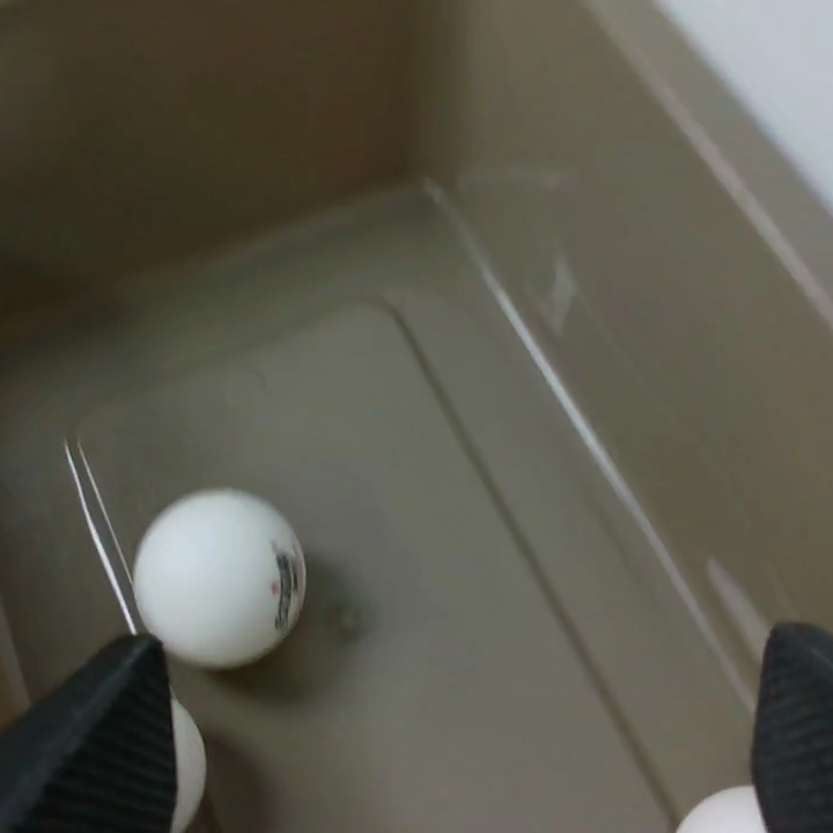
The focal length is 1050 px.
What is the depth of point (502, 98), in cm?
28.0
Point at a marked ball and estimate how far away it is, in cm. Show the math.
Position in the image: (219, 576)
Opposite edges: (157, 515), (283, 640)
Apparent size = √((283 - 157)² + (640 - 515)²) = 177 px
True size ≈ 4.1 cm
Depth = focal length × true size / apparent size = 1050 × 4.1 / 177 = 24.3 cm
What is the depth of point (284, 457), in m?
0.29
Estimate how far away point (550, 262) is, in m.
0.29
